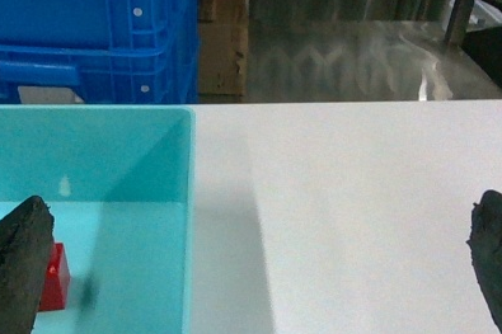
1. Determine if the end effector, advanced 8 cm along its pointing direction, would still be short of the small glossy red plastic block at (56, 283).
yes
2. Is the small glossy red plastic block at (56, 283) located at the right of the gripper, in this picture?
no
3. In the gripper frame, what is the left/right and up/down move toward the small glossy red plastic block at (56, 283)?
left: 12.1 cm; down: 22.1 cm
